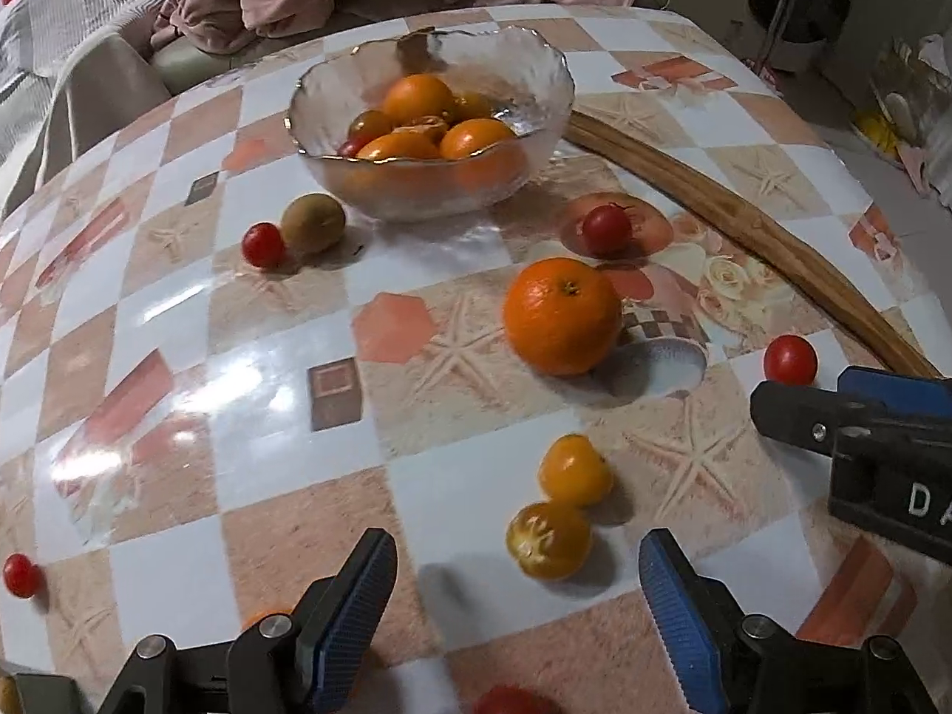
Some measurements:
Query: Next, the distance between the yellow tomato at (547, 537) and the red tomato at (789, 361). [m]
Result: 0.108 meters.
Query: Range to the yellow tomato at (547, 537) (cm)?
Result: 11.8 centimeters.
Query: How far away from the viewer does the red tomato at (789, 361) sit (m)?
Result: 0.144 meters.
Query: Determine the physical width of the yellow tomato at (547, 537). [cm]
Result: 2.3 centimeters.
